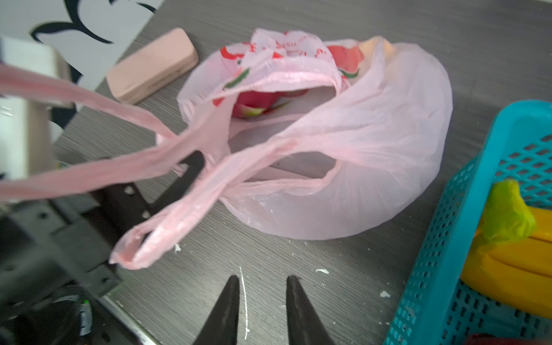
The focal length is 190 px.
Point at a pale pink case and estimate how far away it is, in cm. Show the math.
Location: (167, 58)
Edges: (111, 92), (191, 43)
Apparent size = √((191 - 111)² + (92 - 43)²) = 94 px
Physical size ≈ 16.1 cm
Distance = focal length × physical size / apparent size = 190 × 16.1 / 94 = 32.5 cm
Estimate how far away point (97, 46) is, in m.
0.42
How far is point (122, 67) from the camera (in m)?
0.35
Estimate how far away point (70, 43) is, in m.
0.38
